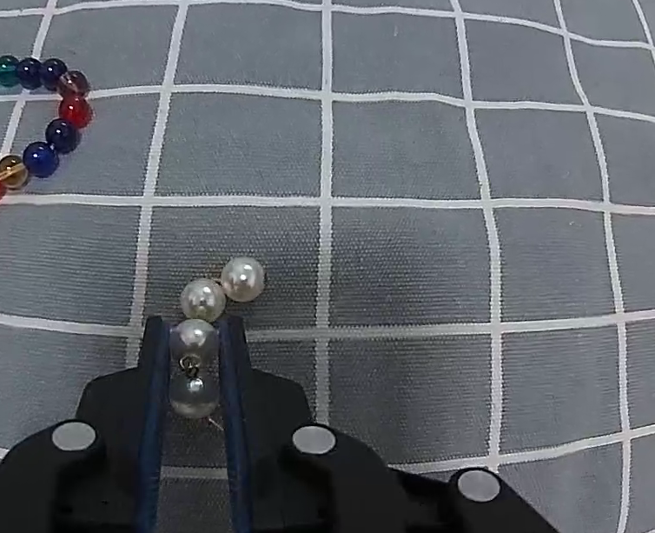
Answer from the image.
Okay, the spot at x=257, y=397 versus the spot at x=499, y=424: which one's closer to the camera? the spot at x=257, y=397
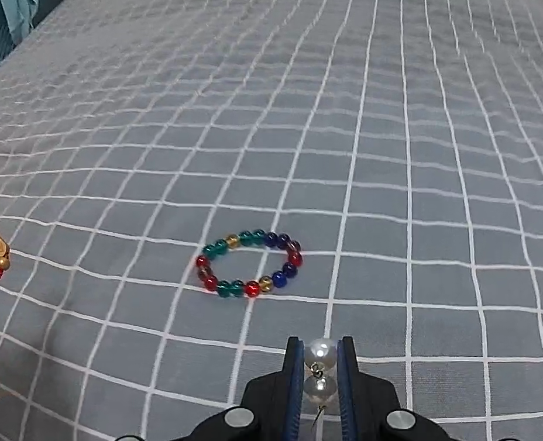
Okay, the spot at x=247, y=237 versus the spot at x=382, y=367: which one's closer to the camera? the spot at x=382, y=367
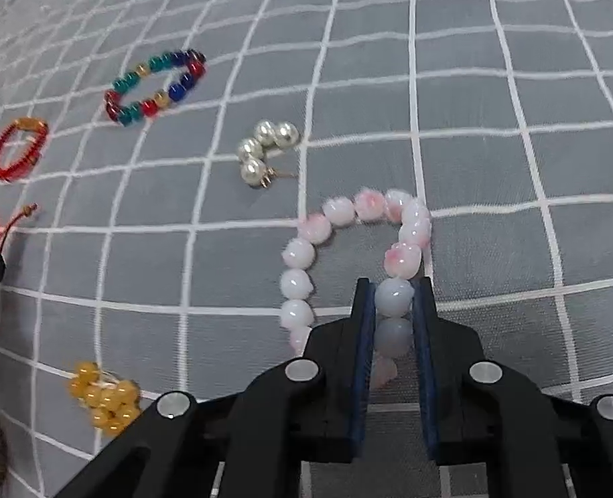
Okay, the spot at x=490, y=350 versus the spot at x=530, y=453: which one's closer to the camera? the spot at x=530, y=453
